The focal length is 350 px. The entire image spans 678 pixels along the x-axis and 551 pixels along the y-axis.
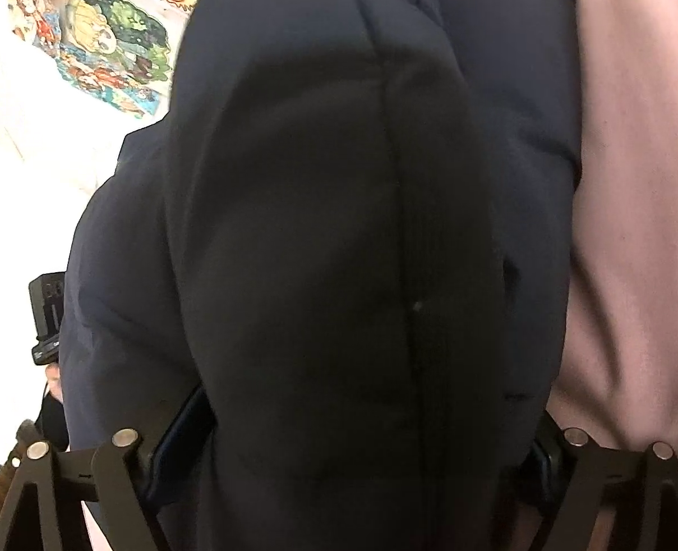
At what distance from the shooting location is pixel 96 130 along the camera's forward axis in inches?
36.44

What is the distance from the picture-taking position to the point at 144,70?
0.575 m

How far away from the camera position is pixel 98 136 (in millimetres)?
962

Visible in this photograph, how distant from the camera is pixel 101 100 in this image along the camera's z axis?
73.5 cm

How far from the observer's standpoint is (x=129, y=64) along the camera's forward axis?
1.825 feet

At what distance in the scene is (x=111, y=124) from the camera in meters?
0.871

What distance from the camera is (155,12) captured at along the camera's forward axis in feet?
1.305

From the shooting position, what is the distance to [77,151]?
1063 millimetres

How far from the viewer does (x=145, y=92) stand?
0.663 m
